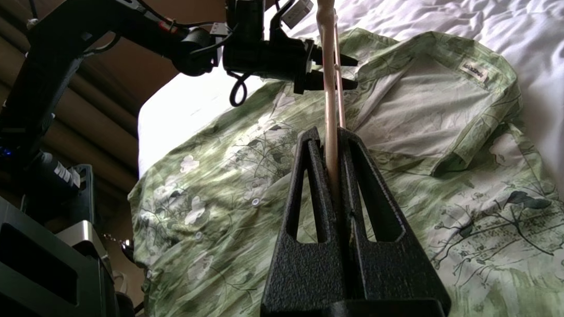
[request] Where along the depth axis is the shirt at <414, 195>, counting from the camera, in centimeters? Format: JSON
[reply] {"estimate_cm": 38.8}
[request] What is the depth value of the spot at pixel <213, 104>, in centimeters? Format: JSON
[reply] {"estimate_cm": 73.8}
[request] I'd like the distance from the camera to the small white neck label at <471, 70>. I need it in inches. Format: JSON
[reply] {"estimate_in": 17.2}
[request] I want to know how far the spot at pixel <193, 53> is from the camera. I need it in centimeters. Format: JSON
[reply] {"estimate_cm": 48.3}
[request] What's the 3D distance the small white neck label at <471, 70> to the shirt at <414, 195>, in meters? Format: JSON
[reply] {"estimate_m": 0.200}
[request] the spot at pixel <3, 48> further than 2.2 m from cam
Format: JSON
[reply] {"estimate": false}
